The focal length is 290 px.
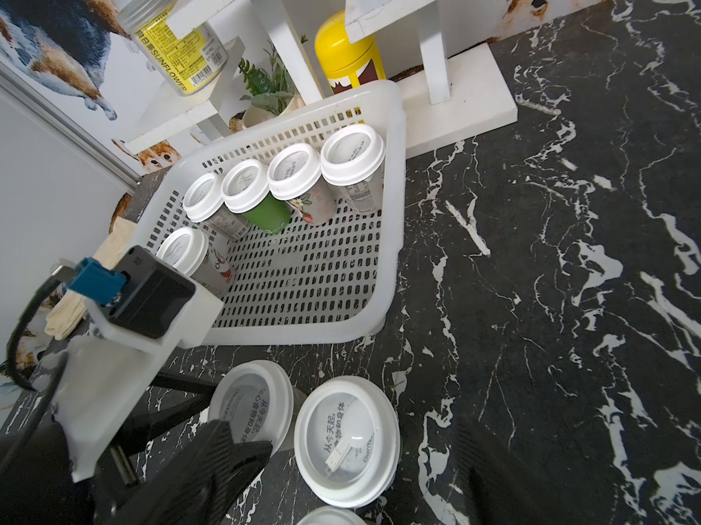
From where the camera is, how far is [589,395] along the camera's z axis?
0.210m

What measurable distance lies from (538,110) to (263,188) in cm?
33.4

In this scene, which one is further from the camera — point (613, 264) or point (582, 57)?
point (582, 57)

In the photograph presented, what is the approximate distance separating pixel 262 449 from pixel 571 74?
0.489 metres

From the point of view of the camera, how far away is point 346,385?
0.204 m

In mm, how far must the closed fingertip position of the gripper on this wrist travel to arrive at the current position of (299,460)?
125

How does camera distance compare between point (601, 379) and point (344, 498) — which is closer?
point (344, 498)

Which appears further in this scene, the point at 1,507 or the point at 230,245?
the point at 230,245

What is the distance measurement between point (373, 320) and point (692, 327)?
220mm

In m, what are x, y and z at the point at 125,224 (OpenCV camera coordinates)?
(-0.499, -0.079, 0.639)

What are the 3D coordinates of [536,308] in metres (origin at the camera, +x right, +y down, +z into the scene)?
(0.155, 0.036, 0.250)

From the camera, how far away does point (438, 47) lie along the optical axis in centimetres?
34.6

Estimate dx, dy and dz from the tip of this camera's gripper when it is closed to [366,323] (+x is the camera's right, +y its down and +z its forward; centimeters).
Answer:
(1.2, -1.6, 9.2)

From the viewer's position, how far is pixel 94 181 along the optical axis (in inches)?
28.49

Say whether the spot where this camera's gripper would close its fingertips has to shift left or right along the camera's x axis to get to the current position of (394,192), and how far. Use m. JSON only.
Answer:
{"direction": "right", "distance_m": 0.035}

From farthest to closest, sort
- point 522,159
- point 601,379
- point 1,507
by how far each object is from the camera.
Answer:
point 522,159
point 601,379
point 1,507

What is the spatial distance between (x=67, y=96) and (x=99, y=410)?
797 mm

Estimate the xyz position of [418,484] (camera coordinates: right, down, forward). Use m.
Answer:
(0.051, 0.157, 0.223)

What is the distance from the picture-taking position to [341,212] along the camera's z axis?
38.9 centimetres

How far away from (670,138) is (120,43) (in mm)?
803

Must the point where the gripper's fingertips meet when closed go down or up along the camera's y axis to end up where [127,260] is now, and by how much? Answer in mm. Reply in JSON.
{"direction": "up", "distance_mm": 53}

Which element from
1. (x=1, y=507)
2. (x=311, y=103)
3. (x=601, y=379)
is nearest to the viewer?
(x=1, y=507)

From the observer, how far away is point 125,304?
135 mm

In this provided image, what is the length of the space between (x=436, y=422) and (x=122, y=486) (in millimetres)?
207

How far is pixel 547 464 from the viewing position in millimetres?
201

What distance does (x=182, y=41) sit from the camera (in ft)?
1.068

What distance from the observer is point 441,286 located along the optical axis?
292 mm
